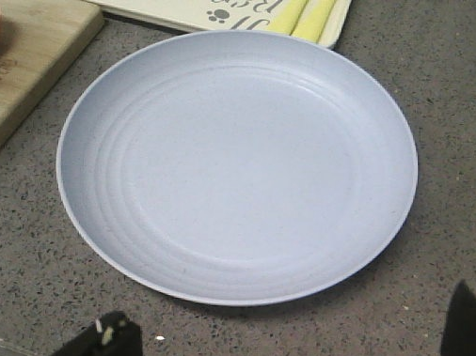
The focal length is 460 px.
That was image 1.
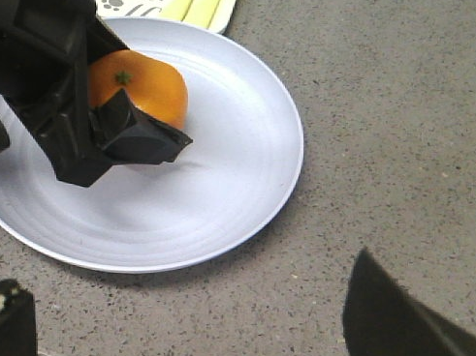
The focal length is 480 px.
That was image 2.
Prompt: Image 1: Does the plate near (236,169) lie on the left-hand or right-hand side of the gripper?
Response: left

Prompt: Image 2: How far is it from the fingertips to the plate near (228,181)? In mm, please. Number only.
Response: 215

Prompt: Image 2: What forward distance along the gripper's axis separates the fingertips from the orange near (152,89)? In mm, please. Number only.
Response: 197

